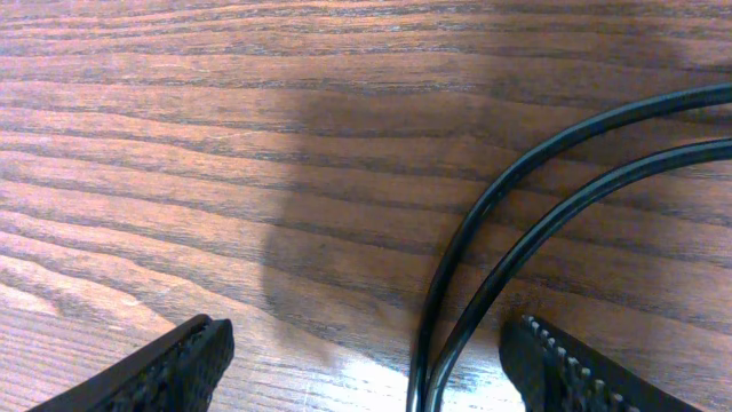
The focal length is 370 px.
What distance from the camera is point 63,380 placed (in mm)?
144

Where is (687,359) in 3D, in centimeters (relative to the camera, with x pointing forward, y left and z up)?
(8.8, -7.6, -3.7)

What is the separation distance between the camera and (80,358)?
141mm

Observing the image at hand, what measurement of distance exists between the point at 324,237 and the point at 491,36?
0.07m

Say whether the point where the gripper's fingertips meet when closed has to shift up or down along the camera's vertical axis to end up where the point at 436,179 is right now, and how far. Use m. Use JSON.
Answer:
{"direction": "up", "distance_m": 0.041}

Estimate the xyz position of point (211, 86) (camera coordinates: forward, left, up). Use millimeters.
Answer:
(118, 50, 39)

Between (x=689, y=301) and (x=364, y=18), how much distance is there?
109mm

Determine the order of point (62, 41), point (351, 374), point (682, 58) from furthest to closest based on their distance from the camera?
point (62, 41), point (351, 374), point (682, 58)

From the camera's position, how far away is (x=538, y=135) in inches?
3.69

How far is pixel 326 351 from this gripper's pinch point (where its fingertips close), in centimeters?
2.4

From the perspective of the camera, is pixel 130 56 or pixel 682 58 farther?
pixel 130 56

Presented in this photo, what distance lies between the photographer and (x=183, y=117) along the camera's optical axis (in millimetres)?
122

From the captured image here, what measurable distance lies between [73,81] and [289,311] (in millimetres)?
115

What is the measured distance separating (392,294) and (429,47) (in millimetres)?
69

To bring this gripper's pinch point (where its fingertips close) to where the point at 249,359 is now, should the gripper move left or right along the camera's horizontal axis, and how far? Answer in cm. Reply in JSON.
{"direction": "left", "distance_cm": 3.8}

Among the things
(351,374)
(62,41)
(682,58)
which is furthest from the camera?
(62,41)

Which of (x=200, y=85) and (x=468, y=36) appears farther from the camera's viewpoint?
(x=200, y=85)

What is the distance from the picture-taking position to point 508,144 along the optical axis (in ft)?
0.31

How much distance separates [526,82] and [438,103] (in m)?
0.02

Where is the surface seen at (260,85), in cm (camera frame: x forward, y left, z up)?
(11.4, 3.3, 3.7)

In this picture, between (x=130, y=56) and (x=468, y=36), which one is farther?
(x=130, y=56)

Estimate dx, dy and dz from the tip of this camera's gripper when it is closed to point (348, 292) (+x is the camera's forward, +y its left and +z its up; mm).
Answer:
(15, 5, 8)

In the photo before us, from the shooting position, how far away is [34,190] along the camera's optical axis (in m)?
0.14

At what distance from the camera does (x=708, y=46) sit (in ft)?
0.27

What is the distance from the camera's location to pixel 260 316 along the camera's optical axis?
119mm

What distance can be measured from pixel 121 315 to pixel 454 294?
0.391 feet

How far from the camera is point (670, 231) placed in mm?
87
